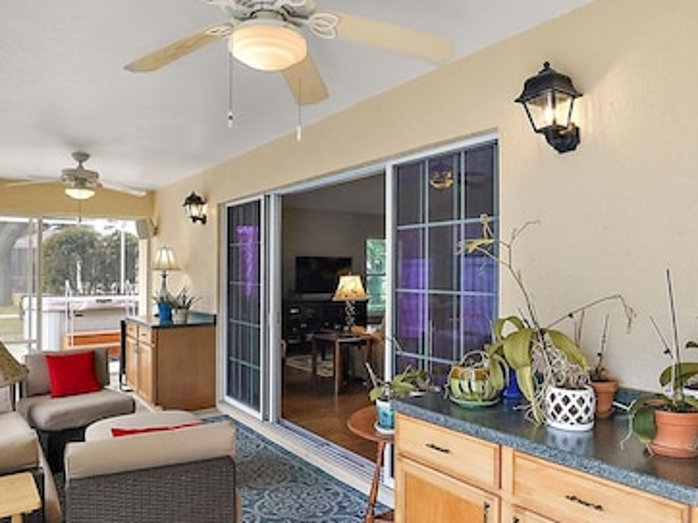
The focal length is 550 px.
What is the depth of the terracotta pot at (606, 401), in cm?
214.6
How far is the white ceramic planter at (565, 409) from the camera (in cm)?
196.5
